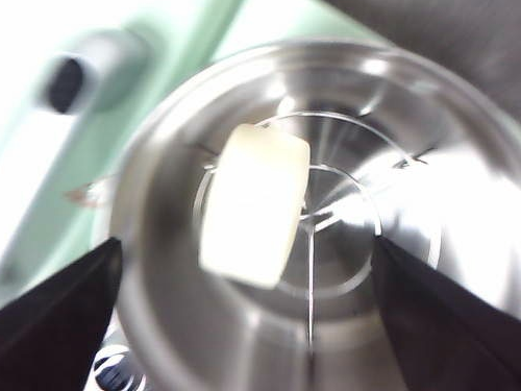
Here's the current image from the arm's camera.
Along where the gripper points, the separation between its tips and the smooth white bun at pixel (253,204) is 5 centimeters.
